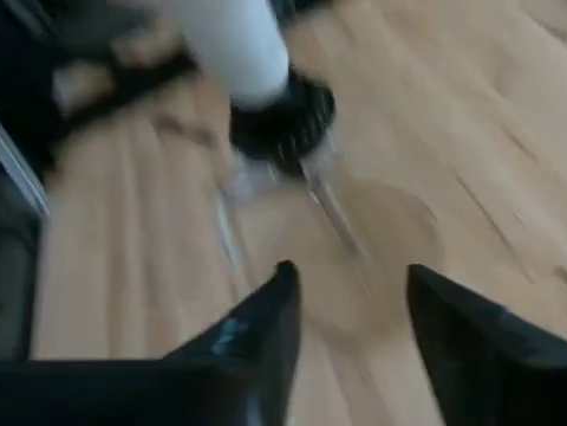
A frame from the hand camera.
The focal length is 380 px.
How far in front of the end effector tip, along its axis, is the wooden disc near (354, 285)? around 205 mm
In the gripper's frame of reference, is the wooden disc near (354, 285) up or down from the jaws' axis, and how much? down 126 mm
